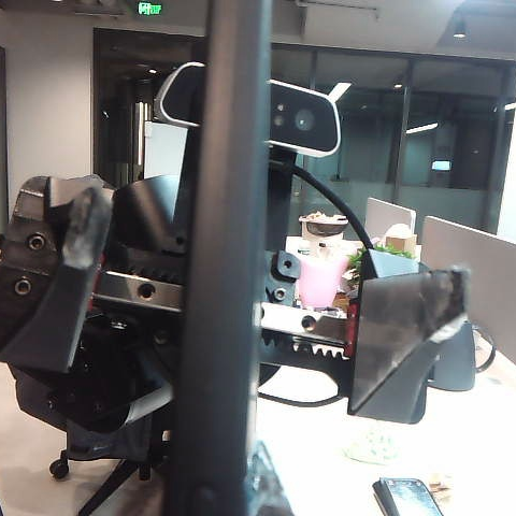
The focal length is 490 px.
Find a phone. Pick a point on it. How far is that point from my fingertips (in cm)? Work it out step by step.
Where the fingertips would meet: pixel (225, 446), depth ≈ 9.6 cm
Phone: pixel (401, 497), depth ≈ 74.7 cm
Forward = object depth - fingertip depth = 74.7 - 9.6 = 65.1 cm
Right of the fingertips ≈ 20.8 cm
Down from the fingertips ≈ 32.9 cm
Straight-line distance = √(forward² + right² + down²) = √(65.1² + 20.8² + 32.9²) = 75.8 cm
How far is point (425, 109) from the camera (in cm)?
522.5
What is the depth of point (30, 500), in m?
1.756
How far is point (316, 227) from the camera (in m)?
2.472
